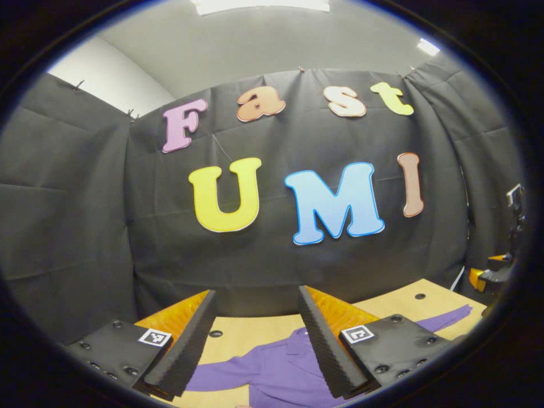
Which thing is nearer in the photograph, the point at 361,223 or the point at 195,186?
the point at 361,223

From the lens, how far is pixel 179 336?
0.06 m

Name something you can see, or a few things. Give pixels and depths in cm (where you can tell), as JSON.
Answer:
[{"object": "purple garment", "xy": [273, 370]}, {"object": "bench", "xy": [392, 303], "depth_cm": 59.4}]

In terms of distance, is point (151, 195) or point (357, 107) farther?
point (151, 195)

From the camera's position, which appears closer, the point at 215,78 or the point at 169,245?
the point at 169,245

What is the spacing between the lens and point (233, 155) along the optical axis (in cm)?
83.2

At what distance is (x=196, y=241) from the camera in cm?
80.6

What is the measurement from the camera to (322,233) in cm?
70.2

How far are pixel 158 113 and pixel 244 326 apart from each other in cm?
162.5

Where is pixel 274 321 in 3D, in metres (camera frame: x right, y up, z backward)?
(0.026, -0.608, -0.667)

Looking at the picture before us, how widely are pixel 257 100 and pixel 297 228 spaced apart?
0.78 m

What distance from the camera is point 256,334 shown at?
1.885ft

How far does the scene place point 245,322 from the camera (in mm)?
673

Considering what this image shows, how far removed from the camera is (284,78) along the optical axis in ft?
2.62

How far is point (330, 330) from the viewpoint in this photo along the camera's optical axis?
73 millimetres

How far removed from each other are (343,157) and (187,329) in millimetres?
778

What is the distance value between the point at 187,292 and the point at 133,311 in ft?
1.69

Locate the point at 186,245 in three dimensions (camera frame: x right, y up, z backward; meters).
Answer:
(-0.428, -0.238, -0.814)
